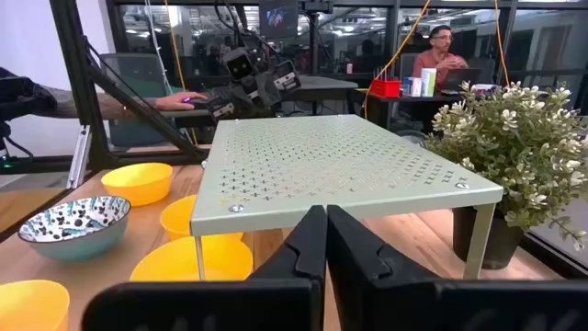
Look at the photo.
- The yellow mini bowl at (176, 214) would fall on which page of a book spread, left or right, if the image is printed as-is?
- left
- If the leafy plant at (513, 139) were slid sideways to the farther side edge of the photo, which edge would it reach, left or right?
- left
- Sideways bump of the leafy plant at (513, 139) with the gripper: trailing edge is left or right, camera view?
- left
